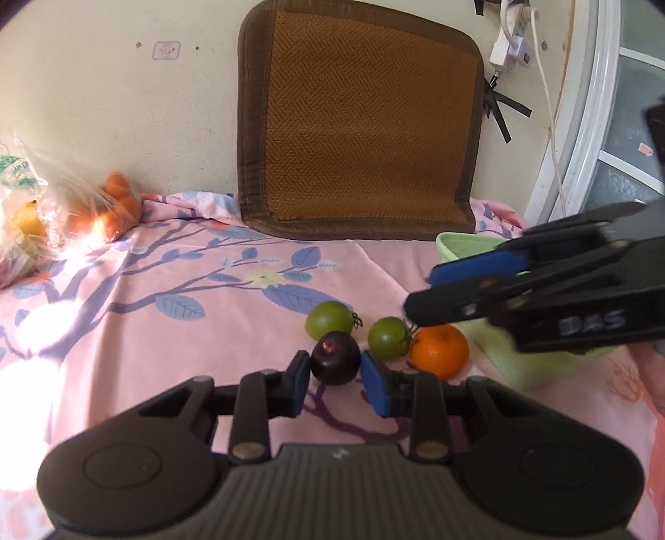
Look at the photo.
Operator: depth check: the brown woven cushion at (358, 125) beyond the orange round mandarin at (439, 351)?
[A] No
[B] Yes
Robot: [B]
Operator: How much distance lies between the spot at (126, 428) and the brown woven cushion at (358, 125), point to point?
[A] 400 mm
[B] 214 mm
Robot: [A]
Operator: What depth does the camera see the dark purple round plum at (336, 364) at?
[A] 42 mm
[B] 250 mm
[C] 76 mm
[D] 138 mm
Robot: [D]
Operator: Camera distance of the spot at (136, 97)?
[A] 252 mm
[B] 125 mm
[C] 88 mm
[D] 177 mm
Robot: [A]
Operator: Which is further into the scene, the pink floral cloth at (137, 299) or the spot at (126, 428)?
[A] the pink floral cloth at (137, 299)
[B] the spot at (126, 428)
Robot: [A]
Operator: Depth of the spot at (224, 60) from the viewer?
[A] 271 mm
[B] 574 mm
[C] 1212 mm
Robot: [A]
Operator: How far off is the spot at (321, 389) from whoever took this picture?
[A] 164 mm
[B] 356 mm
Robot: [A]
